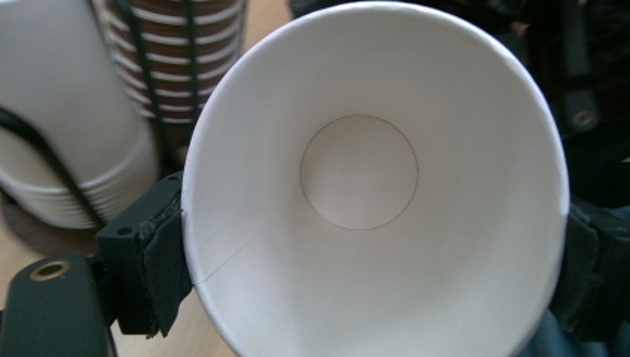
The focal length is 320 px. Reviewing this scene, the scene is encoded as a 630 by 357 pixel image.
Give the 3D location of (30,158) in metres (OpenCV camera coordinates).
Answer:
(-0.125, -0.008, 0.141)

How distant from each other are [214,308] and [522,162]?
0.080 m

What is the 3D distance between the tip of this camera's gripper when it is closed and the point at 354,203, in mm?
29

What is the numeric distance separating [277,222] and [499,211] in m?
0.069

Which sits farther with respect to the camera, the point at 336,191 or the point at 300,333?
the point at 336,191

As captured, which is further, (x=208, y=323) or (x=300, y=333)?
(x=208, y=323)

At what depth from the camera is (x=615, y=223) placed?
0.207ft

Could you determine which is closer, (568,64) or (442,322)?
(442,322)

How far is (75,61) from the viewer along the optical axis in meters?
0.126

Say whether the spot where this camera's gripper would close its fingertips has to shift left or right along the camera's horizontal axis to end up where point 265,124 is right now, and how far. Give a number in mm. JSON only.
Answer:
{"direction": "left", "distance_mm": 25}

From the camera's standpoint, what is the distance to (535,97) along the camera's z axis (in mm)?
66

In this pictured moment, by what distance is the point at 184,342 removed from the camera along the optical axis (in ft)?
0.599

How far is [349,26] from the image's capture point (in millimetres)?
74

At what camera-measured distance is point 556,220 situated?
0.069 metres

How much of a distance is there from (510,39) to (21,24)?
181mm

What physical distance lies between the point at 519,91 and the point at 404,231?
0.069 meters

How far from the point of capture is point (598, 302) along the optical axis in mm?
63

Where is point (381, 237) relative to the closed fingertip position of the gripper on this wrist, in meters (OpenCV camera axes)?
(0.017, 0.017, 0.018)

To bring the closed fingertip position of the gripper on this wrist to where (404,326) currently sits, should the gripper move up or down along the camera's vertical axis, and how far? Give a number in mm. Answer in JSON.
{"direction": "down", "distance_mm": 34}

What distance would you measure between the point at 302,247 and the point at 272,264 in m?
0.018

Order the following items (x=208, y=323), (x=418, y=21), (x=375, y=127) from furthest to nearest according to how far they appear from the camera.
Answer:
(x=208, y=323)
(x=375, y=127)
(x=418, y=21)

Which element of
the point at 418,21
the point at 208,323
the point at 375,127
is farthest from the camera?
the point at 208,323

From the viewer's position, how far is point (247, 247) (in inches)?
3.76

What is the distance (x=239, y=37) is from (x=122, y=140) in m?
0.112

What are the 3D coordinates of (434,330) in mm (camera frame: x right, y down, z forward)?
(32, 40, 84)

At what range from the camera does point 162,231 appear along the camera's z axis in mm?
68

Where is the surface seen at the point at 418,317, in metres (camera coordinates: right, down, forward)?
(0.029, 0.039, 0.090)
